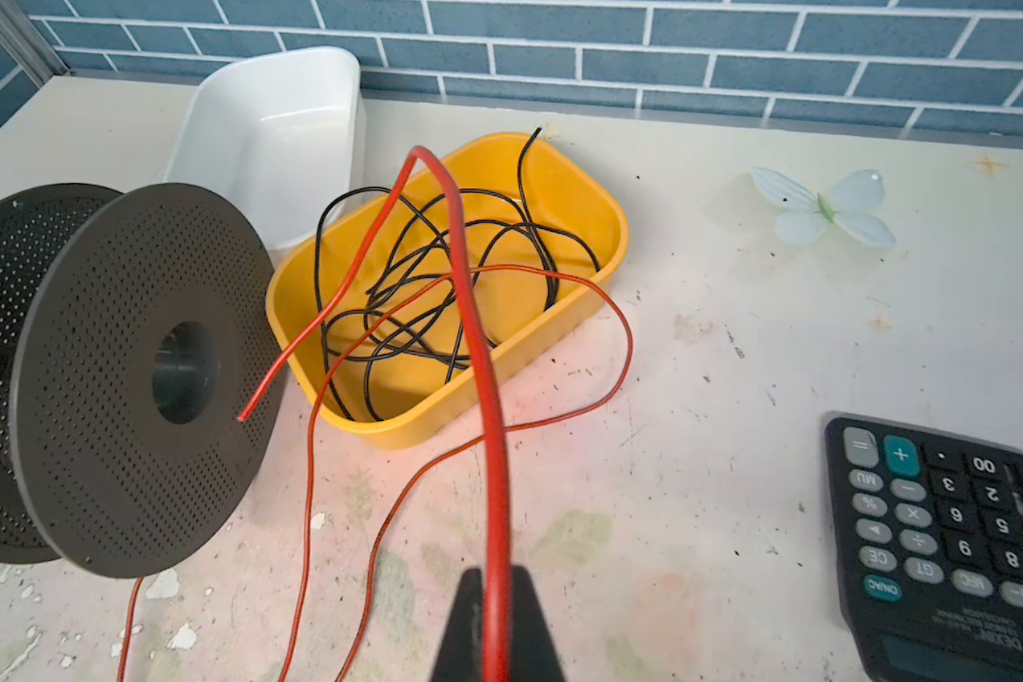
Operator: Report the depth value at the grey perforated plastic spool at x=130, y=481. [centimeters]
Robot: 28.1
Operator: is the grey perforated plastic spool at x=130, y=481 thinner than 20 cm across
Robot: Yes.
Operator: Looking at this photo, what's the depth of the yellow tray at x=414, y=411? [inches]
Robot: 12.7
